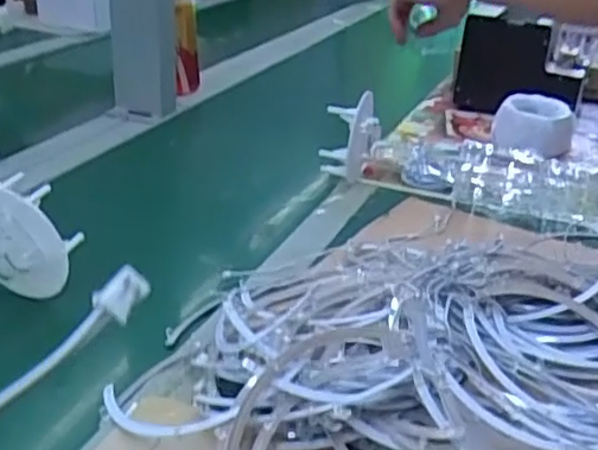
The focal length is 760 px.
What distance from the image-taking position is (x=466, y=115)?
3.792ft

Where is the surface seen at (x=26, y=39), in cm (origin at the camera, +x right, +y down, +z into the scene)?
(-54.5, -37.1, 153.0)

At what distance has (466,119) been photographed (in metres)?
1.125

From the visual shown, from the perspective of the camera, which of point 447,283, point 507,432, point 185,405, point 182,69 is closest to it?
point 507,432

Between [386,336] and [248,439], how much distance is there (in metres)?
0.110

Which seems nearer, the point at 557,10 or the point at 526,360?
the point at 526,360

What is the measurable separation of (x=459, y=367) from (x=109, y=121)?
0.721 meters

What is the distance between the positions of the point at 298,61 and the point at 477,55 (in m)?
0.519

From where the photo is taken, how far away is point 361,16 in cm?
192.5

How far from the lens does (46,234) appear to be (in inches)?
24.46

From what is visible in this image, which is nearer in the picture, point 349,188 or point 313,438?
point 313,438

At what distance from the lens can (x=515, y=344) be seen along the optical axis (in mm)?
570

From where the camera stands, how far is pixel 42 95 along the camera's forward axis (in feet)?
5.288

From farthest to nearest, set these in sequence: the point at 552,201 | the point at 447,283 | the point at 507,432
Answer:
the point at 552,201 → the point at 447,283 → the point at 507,432

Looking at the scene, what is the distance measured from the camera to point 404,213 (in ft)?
2.635

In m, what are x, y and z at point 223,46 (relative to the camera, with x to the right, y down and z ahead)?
(-0.201, -0.475, 2.029)

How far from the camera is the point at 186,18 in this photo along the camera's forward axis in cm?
116.0

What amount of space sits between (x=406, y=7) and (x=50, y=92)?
36.68 inches

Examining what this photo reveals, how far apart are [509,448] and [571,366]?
11.4 cm

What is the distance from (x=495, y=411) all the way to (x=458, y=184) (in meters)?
0.384

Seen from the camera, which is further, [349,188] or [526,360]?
[349,188]

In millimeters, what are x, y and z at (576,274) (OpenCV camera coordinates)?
(230, 41, 625)

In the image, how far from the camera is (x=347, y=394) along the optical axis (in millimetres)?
479
